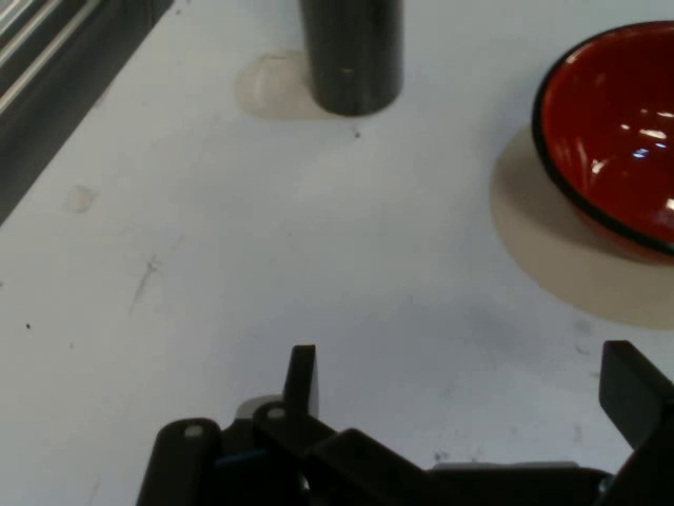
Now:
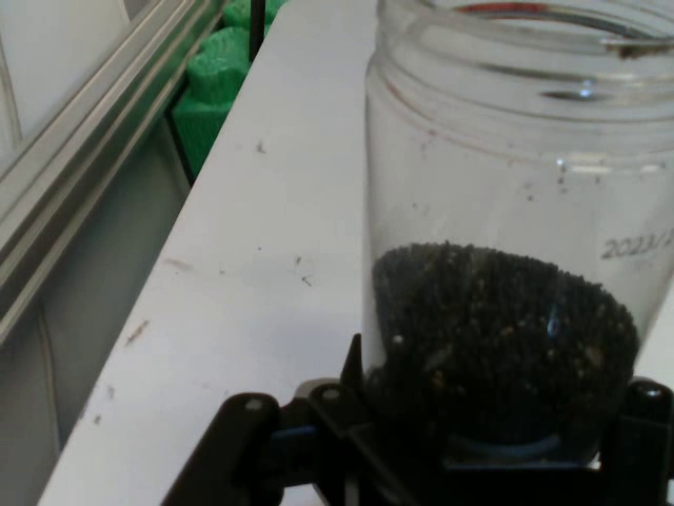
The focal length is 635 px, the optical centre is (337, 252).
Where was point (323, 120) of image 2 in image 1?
out of view
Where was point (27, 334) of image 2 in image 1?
out of view
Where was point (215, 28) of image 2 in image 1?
out of view
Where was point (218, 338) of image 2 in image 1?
out of view
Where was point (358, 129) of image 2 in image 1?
out of view
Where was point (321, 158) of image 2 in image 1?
out of view
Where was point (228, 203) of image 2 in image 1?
out of view
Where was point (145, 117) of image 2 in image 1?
out of view
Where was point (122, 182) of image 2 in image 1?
out of view
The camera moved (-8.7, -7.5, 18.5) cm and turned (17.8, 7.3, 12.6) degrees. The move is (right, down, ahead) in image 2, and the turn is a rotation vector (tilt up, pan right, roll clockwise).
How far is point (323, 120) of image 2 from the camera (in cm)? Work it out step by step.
In image 1: out of view, so can't triangulate
Depth ≈ 50.0 cm
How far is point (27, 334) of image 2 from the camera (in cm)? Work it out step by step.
In image 1: out of view, so can't triangulate
Depth ≈ 57.4 cm
